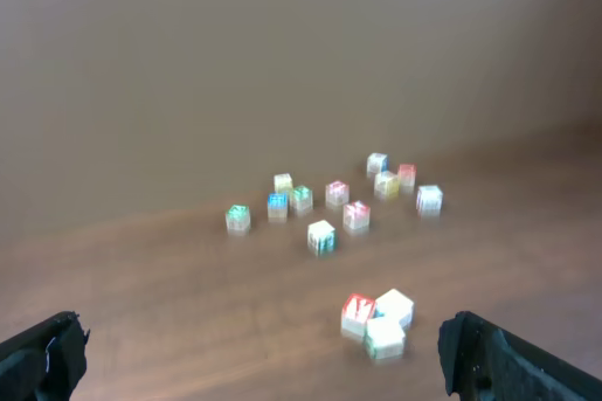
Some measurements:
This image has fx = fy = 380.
What is the depth gap between the gripper fingertips and the cream cube at (393, 304), along the approach direction only? In centimetres, please.
=> 25.5 centimetres
lateral offset of the cream cube at (393, 304) from the gripper fingers? In centimetres, please.
=> 13.7 centimetres right
